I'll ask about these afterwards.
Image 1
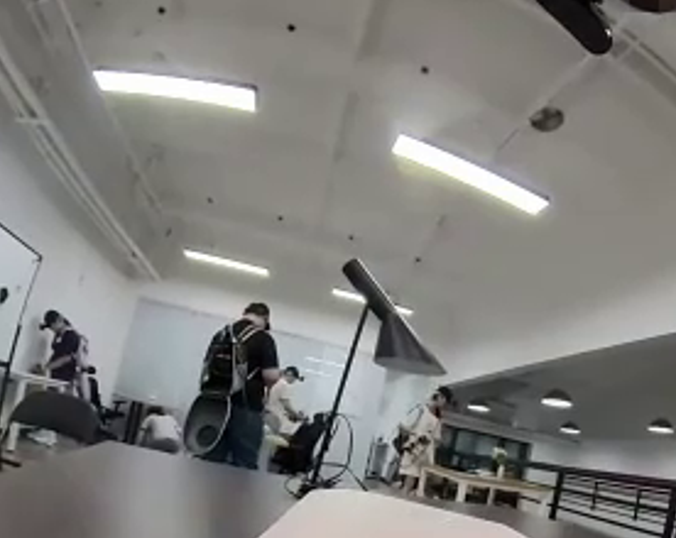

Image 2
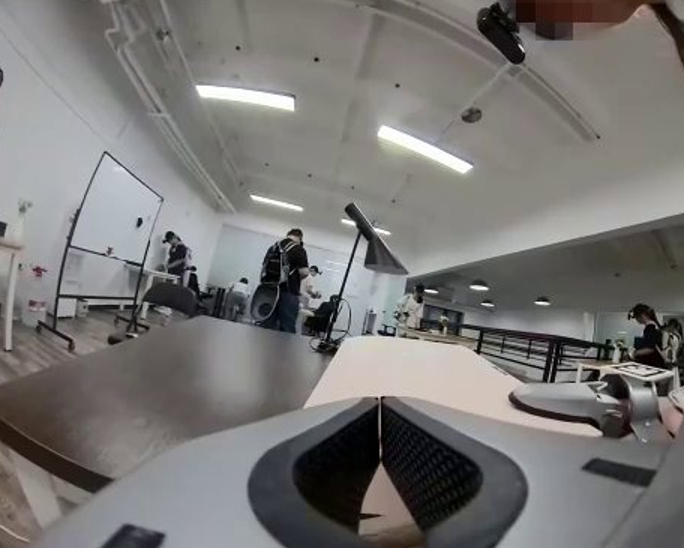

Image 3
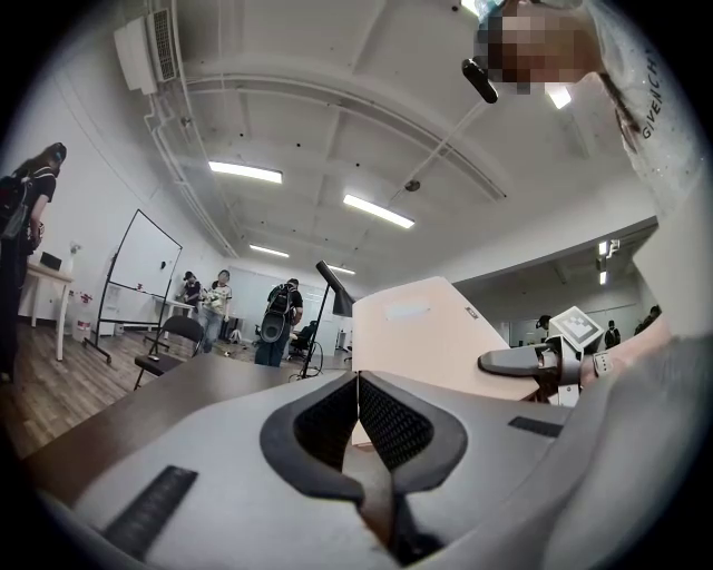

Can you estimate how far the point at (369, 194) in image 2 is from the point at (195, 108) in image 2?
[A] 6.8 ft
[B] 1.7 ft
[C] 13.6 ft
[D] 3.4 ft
C

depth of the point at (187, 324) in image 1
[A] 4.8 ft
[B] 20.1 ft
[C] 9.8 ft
B

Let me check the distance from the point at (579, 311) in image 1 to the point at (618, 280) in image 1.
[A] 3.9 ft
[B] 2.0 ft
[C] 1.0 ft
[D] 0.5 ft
B

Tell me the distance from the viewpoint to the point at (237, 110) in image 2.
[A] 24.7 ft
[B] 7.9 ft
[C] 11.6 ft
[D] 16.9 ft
C

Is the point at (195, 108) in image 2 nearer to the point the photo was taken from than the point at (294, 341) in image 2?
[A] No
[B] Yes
A

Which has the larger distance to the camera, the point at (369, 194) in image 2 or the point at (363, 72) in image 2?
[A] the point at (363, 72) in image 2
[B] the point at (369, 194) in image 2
B

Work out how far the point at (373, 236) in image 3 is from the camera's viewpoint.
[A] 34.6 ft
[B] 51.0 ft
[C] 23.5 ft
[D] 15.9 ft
D

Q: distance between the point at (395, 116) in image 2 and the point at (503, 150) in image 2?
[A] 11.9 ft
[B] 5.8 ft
B

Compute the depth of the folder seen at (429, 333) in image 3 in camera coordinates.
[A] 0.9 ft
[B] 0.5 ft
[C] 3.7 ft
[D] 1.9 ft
A

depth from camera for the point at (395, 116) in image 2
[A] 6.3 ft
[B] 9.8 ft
B

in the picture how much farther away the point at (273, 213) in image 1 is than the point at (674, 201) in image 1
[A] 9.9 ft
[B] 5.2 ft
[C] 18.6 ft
A

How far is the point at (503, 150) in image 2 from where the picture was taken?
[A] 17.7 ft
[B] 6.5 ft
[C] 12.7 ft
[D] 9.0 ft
D

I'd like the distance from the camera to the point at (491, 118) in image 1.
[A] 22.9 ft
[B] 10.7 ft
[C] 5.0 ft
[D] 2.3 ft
B

